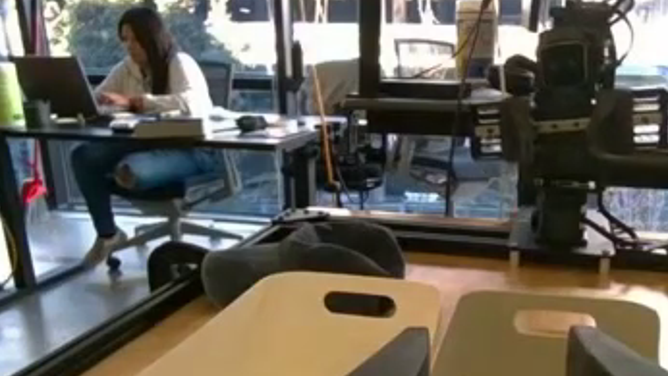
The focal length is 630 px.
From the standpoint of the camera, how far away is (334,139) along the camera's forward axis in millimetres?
2309

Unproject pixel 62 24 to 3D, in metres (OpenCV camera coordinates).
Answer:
(-1.342, -0.818, 3.534)

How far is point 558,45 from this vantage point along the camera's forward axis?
1.861ft

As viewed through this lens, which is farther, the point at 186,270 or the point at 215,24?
the point at 215,24

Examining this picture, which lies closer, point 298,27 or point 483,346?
point 483,346

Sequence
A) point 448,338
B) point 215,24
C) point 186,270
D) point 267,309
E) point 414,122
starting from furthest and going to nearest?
point 215,24 > point 414,122 > point 186,270 > point 267,309 > point 448,338

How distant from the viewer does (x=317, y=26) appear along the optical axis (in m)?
3.140

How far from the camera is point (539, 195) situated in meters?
0.733

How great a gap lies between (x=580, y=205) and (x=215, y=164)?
2.310m

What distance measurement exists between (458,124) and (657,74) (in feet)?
6.730

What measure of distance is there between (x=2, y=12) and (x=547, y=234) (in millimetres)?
3544

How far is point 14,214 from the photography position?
2.607 m

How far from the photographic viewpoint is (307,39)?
316.7 centimetres

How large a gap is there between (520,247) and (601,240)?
100mm

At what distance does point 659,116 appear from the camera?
540mm

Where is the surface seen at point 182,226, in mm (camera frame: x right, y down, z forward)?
(-670, 183, 2996)

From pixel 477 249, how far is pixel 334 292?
371mm

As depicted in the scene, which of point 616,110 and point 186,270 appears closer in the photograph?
point 616,110

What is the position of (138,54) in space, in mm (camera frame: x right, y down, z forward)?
(-833, -572, 2985)

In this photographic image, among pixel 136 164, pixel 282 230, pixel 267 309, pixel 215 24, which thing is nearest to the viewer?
pixel 267 309

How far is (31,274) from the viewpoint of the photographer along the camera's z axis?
274.6 centimetres

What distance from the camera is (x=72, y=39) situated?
3538 mm

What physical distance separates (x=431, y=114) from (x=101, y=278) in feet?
7.266
